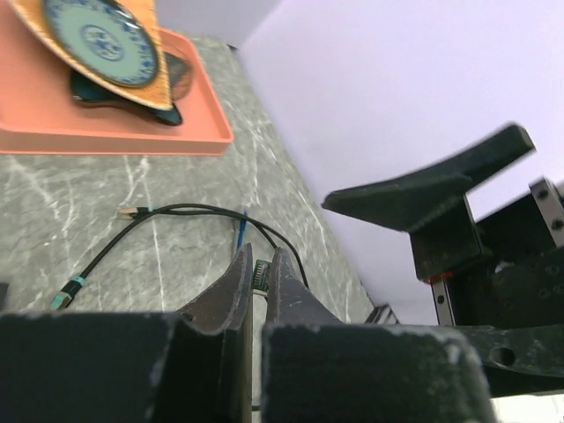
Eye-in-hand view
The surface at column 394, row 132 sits 69.7 centimetres from the camera.
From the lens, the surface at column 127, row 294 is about 40.0 centimetres away.
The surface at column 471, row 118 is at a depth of 62.2 centimetres.
